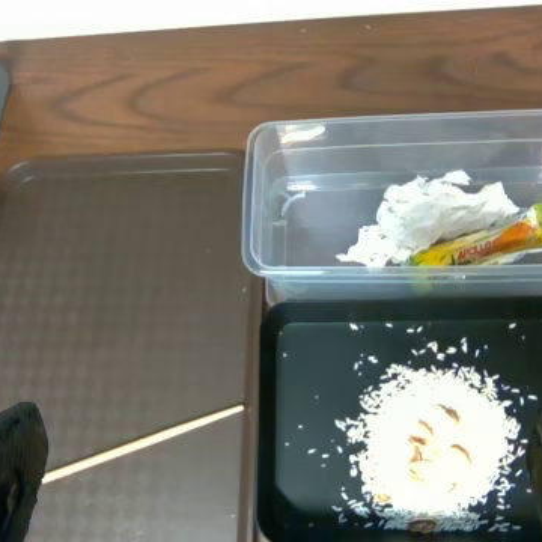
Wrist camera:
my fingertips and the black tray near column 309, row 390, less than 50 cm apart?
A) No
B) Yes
B
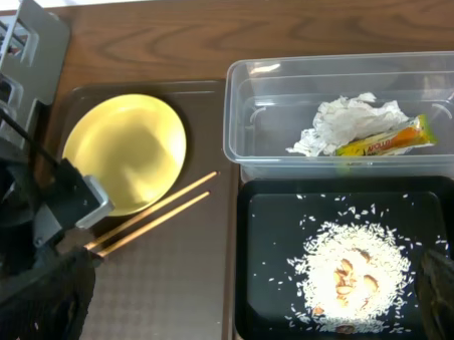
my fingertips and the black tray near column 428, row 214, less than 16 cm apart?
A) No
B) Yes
A
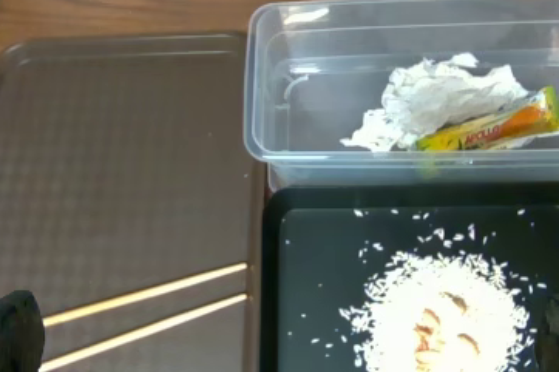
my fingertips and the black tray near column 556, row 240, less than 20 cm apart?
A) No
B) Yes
A
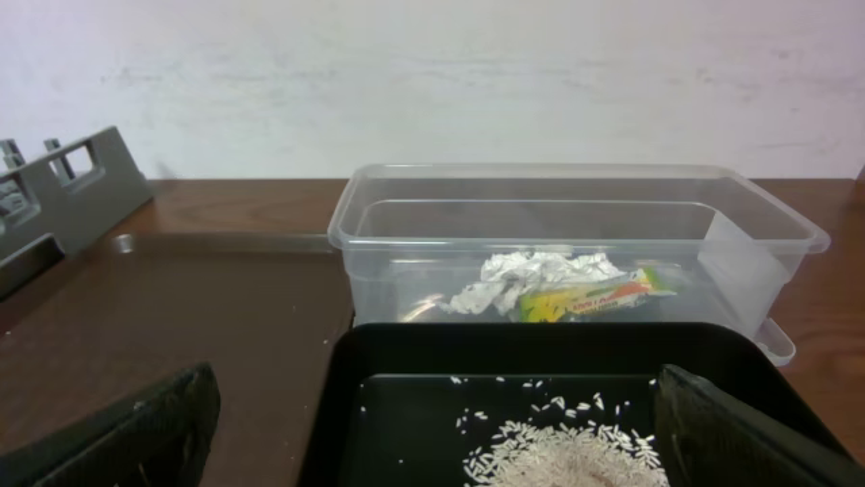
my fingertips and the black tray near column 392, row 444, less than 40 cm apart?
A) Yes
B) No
A
